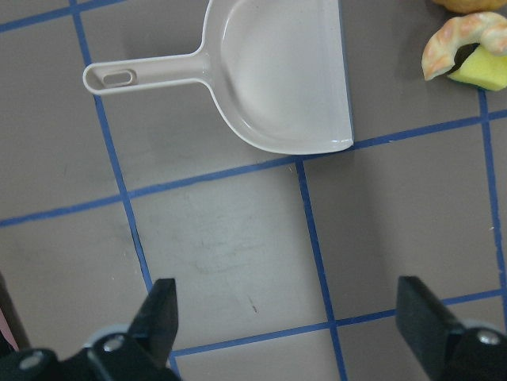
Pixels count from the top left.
the dustpan handle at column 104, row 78 fingertip range = 0.33m
